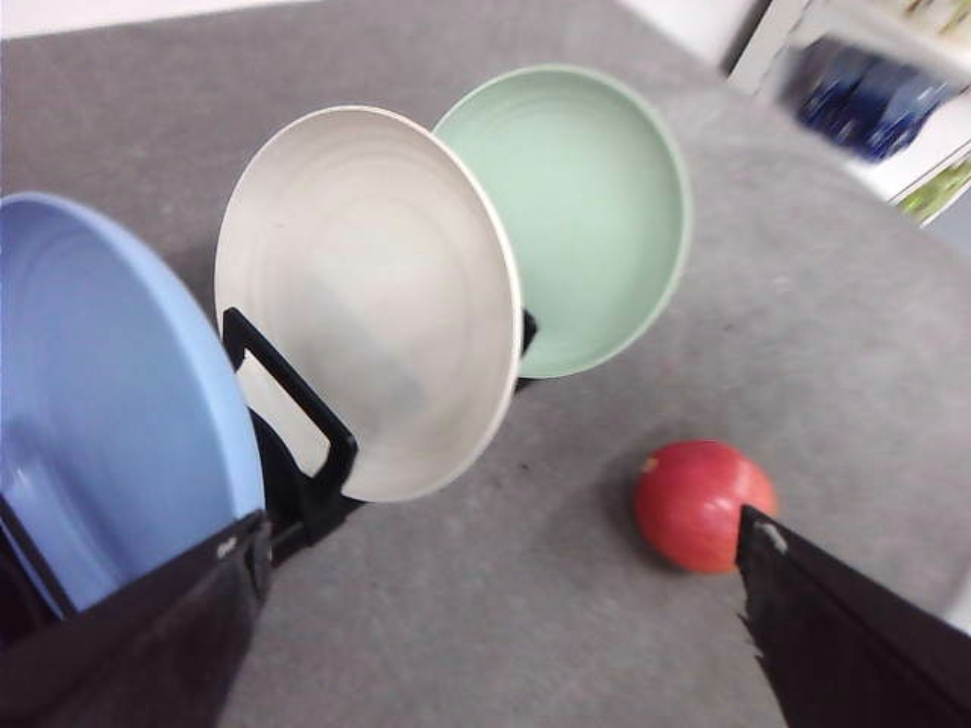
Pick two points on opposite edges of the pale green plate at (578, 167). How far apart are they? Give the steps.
Actual span ~ 19.4 cm
Edge pixels: (530, 69), (627, 343)
Span in the image = sqrt((627 - 530)**2 + (343 - 69)**2) = 291 px
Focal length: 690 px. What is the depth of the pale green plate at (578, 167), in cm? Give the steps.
Depth = focal length * actual span / span in the image = 690 * 19.4 / 291 = 46.0 cm
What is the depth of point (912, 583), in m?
0.513
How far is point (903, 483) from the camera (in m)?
0.576
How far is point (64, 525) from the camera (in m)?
0.343
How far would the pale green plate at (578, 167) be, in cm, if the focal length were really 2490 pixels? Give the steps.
Depth = focal length * actual span / span in the image = 2490 * 19.4 / 291 = 166.0 cm
